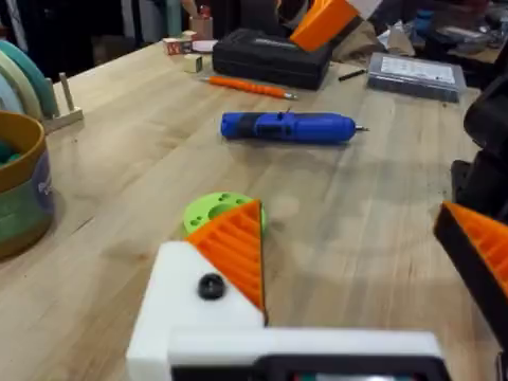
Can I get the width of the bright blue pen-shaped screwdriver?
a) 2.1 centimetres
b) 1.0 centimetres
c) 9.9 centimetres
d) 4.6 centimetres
d)
